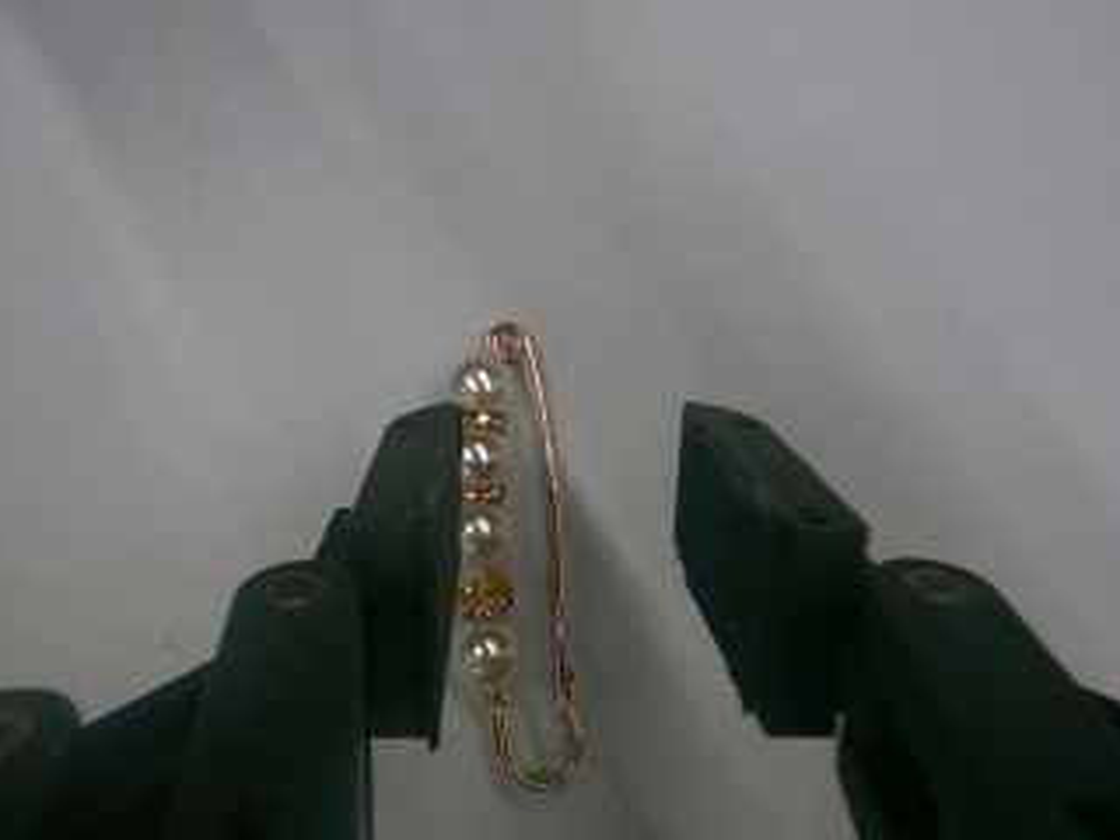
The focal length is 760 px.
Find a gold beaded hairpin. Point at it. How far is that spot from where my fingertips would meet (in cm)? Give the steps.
Where the fingertips would meet: pixel (562, 463), depth: about 11.2 cm
Gold beaded hairpin: pixel (481, 379), depth: about 13.7 cm
Forward = object depth - fingertip depth = 13.7 - 11.2 = 2.5 cm
Right of the fingertips: about -1.3 cm
Down from the fingertips: about -1.4 cm
Straight-line distance = sqrt(forward^2 + right^2 + down^2) = sqrt(2.5^2 + (-1.3)^2 + (-1.4)^2) = 3.1 cm
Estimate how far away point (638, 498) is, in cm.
13.3
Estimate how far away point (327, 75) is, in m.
0.151
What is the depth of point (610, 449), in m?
0.135
